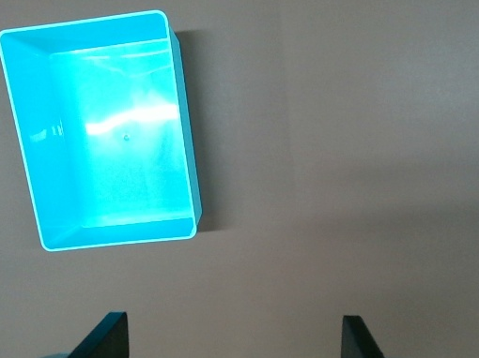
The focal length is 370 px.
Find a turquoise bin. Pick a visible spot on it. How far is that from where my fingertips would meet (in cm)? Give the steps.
Where the fingertips would meet: at (235, 336), depth ≈ 16.4 cm
Turquoise bin: at (96, 84), depth ≈ 60.4 cm
Forward = object depth − fingertip depth = 60.4 − 16.4 = 44.0 cm
Right of the fingertips ≈ -26.1 cm
Down from the fingertips ≈ -25.3 cm
Distance = √(forward² + right² + down²) = √(44.0² + (-26.1)² + (-25.3)²) = 57.1 cm
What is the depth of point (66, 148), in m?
0.623
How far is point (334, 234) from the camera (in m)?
0.636
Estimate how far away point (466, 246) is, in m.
0.633
